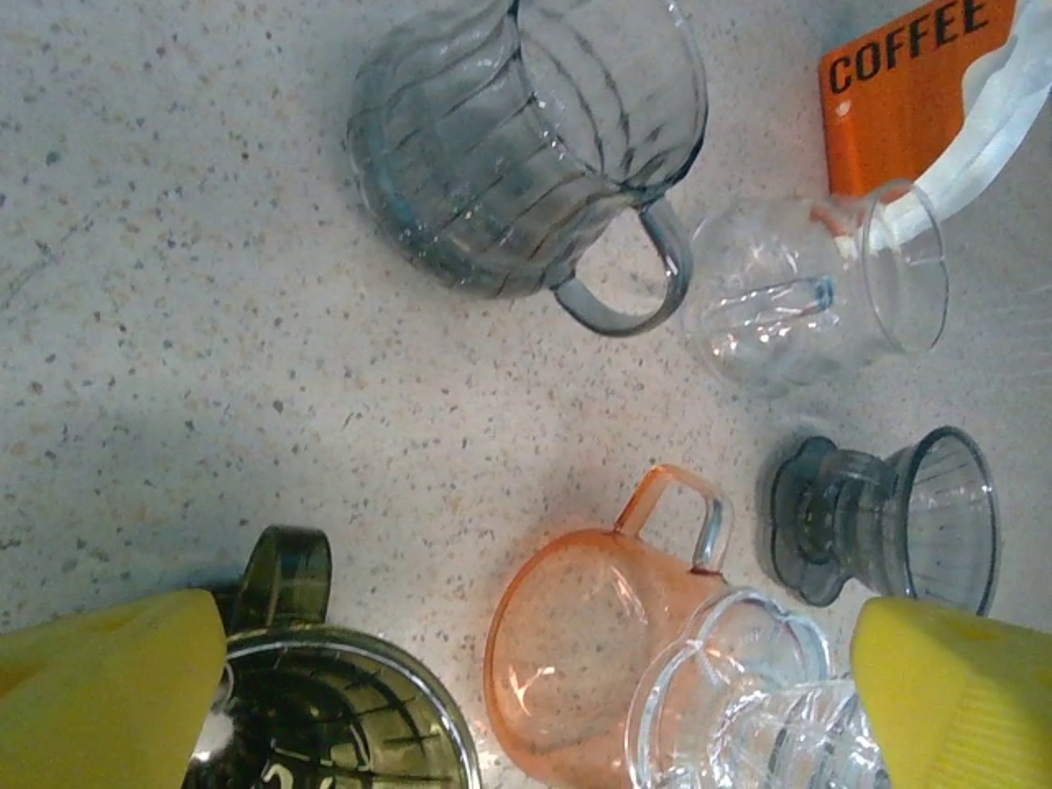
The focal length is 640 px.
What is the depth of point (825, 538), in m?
0.337
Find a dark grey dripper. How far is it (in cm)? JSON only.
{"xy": [888, 526], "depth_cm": 29.1}
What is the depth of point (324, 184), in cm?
23.1
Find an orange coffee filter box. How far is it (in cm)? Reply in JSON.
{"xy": [913, 84], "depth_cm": 36.6}
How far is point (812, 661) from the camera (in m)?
0.212
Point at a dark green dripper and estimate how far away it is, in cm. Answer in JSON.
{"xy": [331, 724], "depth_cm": 17.7}
